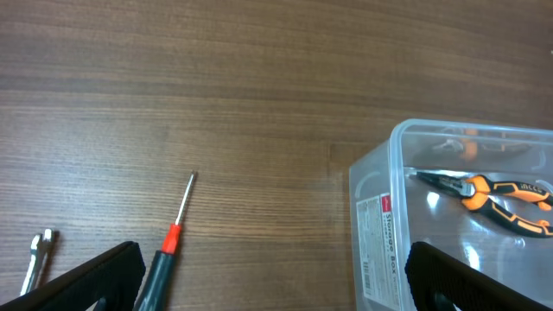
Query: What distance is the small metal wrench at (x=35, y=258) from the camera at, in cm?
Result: 21.6cm.
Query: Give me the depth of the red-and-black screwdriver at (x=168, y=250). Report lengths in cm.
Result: 22.9cm.
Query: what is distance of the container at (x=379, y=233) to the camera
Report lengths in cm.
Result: 21.1cm.
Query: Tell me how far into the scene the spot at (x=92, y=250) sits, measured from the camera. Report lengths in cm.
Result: 23.0cm.
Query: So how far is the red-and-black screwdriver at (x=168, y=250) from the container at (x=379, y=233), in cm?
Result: 16.8cm.
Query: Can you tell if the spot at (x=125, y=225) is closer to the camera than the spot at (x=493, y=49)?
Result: Yes.
